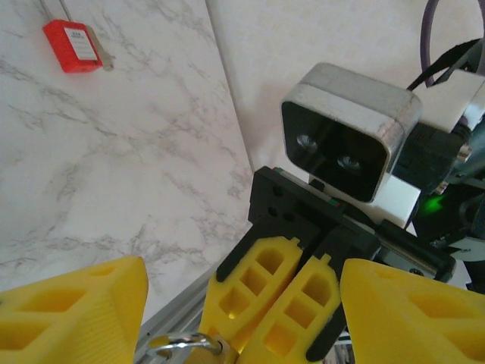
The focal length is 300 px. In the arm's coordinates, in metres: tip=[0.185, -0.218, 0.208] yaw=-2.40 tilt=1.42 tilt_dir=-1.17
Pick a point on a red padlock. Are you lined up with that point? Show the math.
Red padlock: pixel (72, 45)
Where the gripper would land if lowered vertically: left of the image
Gap right in the image ≈ -0.031 m, after correcting for the viewing angle (in raw pixels, the point is right of the landing spot)
Gap up in the image ≈ 0.247 m
Image right, in the arm's axes = (cos(yaw), sin(yaw)) = (cos(-2.40), sin(-2.40)) = (-0.737, -0.675)
Image up, in the arm's axes = (-sin(yaw), cos(yaw)) = (0.675, -0.737)
Move = gap right × image right + gap up × image up = -0.031 × (-0.737, -0.675) + 0.247 × (0.675, -0.737) = (0.190, -0.161) m
Goal = tip + move = (0.185, -0.218) + (0.190, -0.161) = (0.375, -0.379) m
Distance to move = √(0.190² + (-0.161)²) = 0.249 m
Lined up (within 0.02 m)? 0.249 ≥ 0.02, so no
